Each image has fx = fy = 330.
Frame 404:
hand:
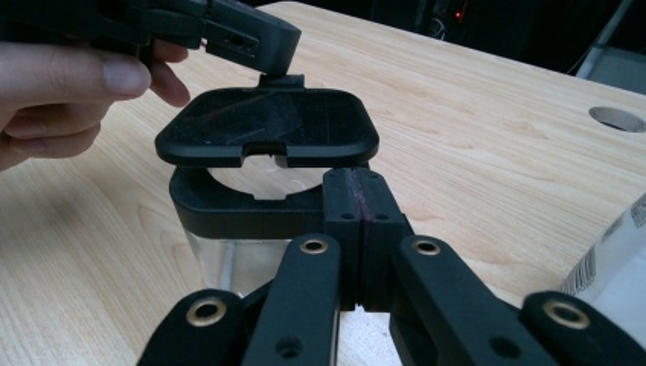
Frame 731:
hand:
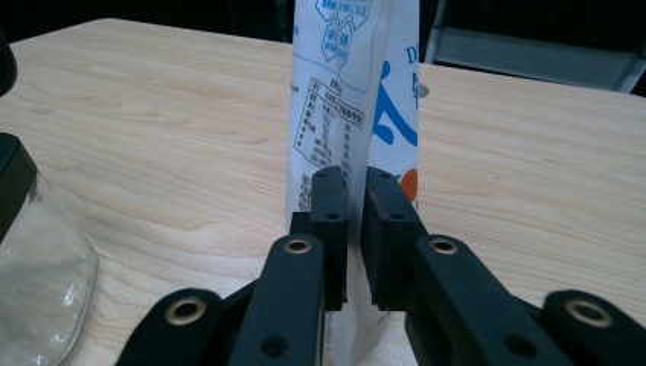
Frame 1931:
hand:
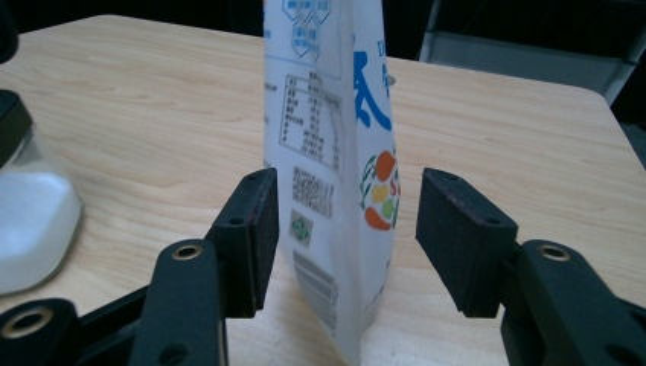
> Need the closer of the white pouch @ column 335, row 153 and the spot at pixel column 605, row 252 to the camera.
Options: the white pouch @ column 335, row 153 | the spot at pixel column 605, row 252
the white pouch @ column 335, row 153
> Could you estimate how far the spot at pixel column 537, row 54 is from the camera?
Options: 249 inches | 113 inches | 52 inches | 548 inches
52 inches
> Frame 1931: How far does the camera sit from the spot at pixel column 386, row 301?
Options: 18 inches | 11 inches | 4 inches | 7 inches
7 inches
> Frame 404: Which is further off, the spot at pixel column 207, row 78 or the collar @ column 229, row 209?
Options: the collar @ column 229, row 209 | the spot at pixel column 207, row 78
the spot at pixel column 207, row 78
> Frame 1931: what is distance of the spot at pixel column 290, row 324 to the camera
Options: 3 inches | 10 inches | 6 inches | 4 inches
6 inches
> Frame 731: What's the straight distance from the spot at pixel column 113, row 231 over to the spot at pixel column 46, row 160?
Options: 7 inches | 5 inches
5 inches
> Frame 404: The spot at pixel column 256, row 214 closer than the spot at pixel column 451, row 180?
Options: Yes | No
Yes
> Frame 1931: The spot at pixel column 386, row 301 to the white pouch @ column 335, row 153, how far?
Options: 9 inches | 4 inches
4 inches
